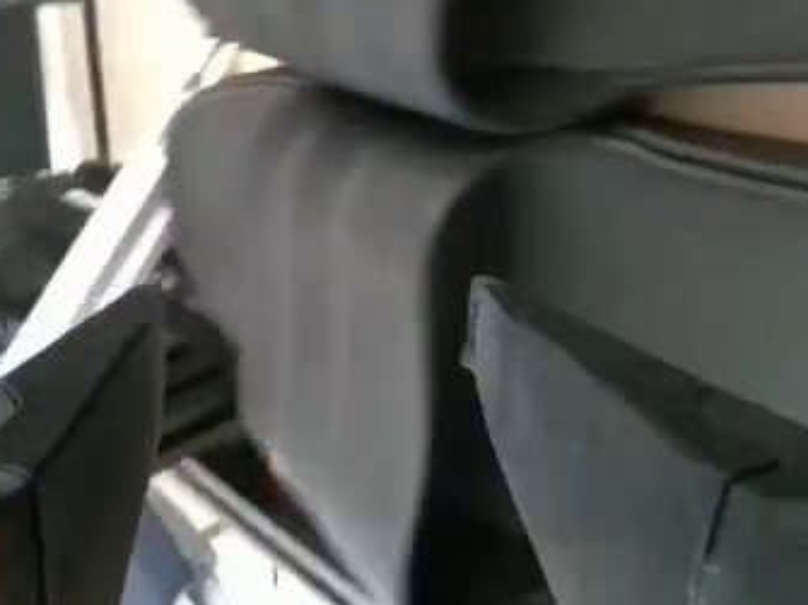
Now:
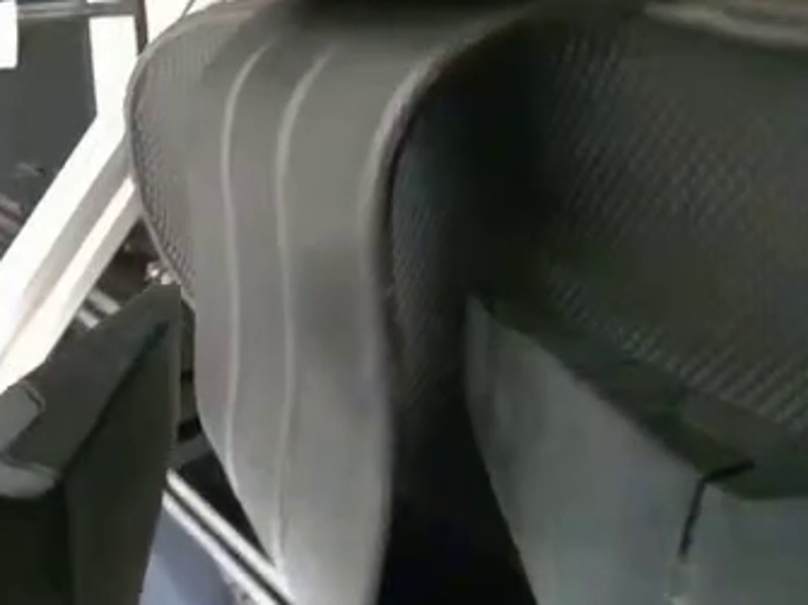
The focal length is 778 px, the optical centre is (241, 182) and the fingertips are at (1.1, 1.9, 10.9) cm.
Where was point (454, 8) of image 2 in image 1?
[468, 146]
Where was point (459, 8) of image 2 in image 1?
[472, 146]
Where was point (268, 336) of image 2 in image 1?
[318, 360]
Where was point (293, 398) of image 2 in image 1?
[339, 415]
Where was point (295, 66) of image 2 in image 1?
[339, 161]
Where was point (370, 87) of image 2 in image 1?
[407, 199]
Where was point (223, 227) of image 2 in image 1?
[274, 277]
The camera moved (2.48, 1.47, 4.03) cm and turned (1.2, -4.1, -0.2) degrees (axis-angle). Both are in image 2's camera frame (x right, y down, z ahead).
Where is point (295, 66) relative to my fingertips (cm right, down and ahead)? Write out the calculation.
Same point in image 1: (339, 161)
Lens distortion: small
Corrected for the turn = (339, 161) rotated by (-1.2, 4.1, 0.2) degrees = (396, 178)
Disparity in y = 178 - 66 = 112 px
Pixels from centre = 178 - 182 = -4 px
Depth = (focal length · move down - pixels from centre · move ahead) / disparity = (778 · 1.47 - (-4) · 4.03) / 112 = (1143.66 - (-16.12)) / 112 = 1159.78 / 112 = 10.4 cm
Right of the camera = (x - centre x) · depth / focal length = (295 - 241) · 10.4 / 778 = 0.7 cm
Down from the camera = (y - centre y) · depth / focal length = (66 - 182) · 10.4 / 778 = -1.6 cm
Offset = (right, down, depth) - fingertips = (0.7, -1.6, 10.4) - (1.1, 1.9, 10.9) = (-0.4, -3.5, -0.5) cm
Between the fingers? no
